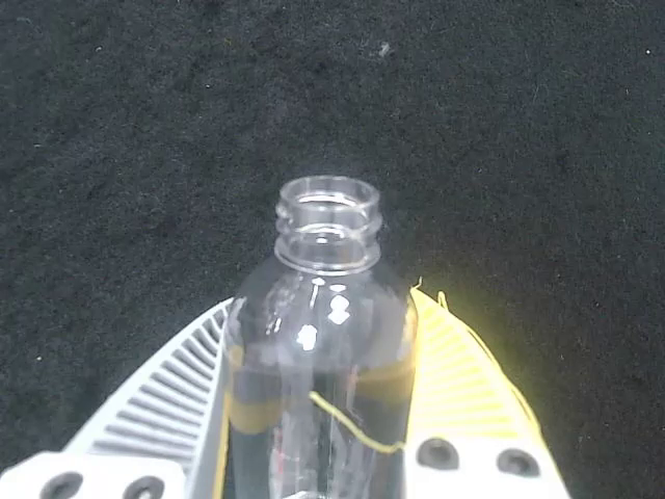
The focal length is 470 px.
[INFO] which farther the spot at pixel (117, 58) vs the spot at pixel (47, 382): the spot at pixel (117, 58)
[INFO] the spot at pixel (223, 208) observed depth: 18.9 centimeters
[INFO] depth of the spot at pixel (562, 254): 22.5 centimeters
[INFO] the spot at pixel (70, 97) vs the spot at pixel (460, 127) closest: the spot at pixel (70, 97)
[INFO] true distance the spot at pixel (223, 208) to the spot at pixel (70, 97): 7.3 centimeters
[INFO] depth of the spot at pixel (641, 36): 28.0 centimeters
